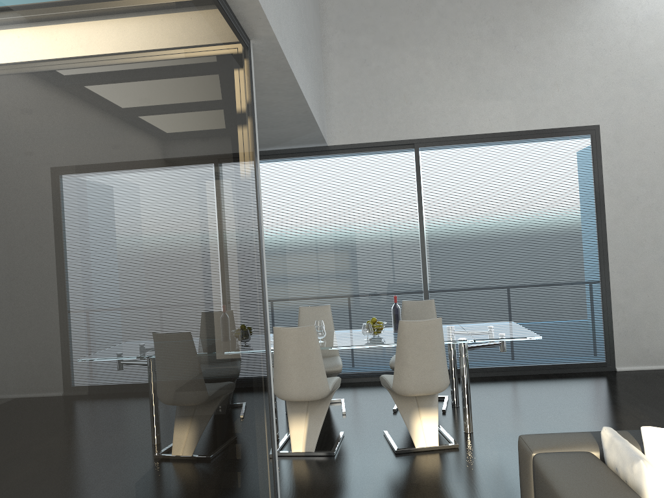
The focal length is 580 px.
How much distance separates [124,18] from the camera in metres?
1.57

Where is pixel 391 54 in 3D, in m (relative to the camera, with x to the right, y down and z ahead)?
(0.67, -2.20, 6.50)

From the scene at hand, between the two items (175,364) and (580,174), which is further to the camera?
(580,174)

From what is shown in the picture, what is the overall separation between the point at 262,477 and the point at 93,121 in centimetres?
211

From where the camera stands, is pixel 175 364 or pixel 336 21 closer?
pixel 175 364

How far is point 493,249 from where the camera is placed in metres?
6.40

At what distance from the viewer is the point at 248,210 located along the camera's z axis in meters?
2.94

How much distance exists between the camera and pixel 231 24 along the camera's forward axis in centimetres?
284

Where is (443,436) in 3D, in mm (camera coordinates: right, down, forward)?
(870, 1454, 4471)

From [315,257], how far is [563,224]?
109 inches

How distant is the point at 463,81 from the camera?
21.1 ft

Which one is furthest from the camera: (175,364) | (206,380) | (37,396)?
(206,380)

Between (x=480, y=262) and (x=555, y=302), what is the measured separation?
3.03 ft

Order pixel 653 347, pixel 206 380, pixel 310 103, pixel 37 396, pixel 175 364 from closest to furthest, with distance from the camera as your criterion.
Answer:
pixel 37 396
pixel 175 364
pixel 206 380
pixel 310 103
pixel 653 347

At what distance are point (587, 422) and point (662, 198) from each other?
2989 millimetres

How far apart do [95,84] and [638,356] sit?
21.2ft

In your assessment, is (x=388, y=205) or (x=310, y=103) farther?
(x=388, y=205)

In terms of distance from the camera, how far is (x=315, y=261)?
6562 mm

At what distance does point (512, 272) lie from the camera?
638cm

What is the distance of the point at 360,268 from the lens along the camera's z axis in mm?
6519

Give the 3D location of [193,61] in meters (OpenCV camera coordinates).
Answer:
(-0.52, -0.71, 2.17)

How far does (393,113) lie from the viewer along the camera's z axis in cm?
649

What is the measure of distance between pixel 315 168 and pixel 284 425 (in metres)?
2.92
